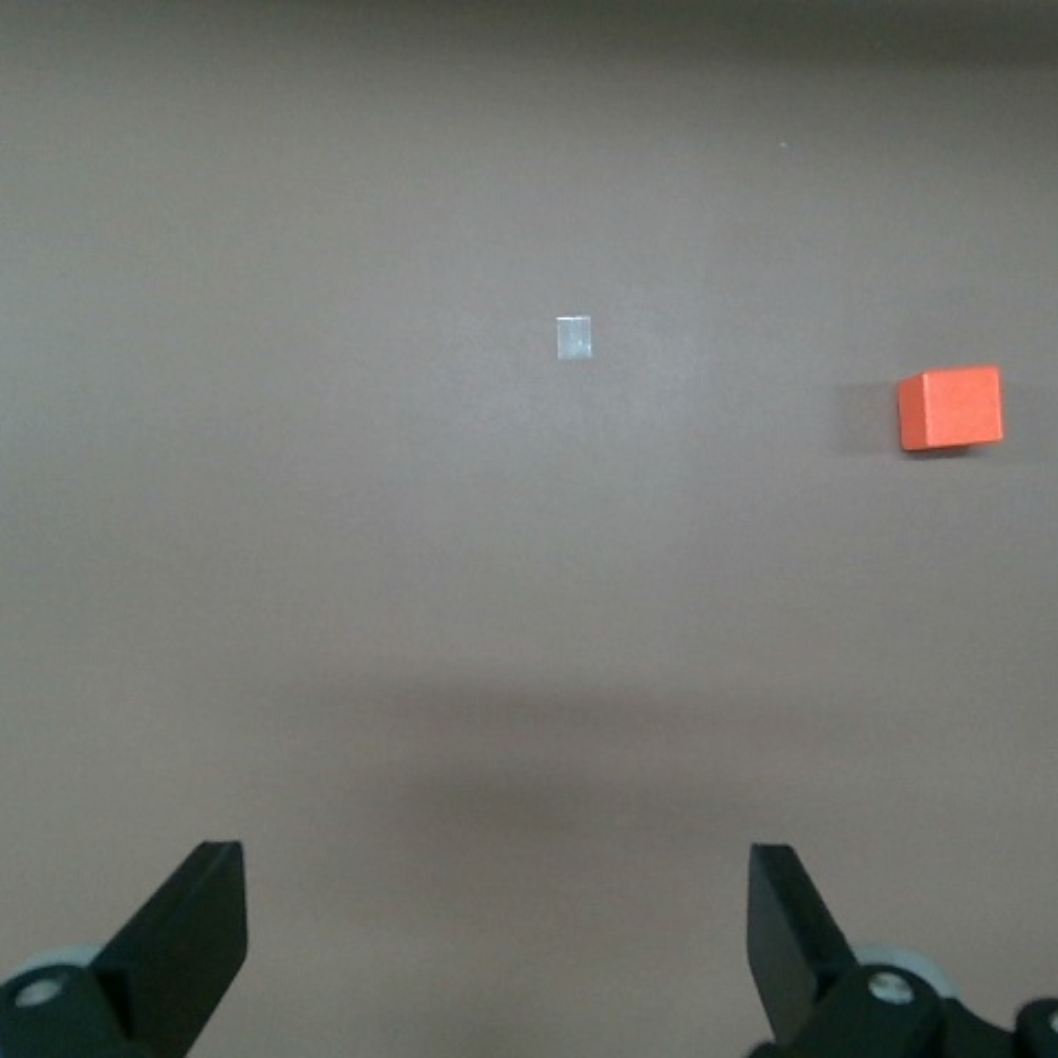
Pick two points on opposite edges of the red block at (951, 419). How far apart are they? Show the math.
True size ~ 4.9 cm
Edge pixels: (947, 370), (954, 447)
Size in pixels = sqrt((954 - 947)**2 + (447 - 370)**2) = 77 px
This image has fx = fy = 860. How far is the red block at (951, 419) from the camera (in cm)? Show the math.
Depth = focal length * true size / size in pixels = 860 * 4.9 / 77 = 54.7 cm
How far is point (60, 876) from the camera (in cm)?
64.2
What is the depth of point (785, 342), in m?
0.597
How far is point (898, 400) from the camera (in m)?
0.596
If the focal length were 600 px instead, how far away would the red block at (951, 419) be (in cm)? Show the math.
Depth = focal length * true size / size in pixels = 600 * 4.9 / 77 = 38.2 cm
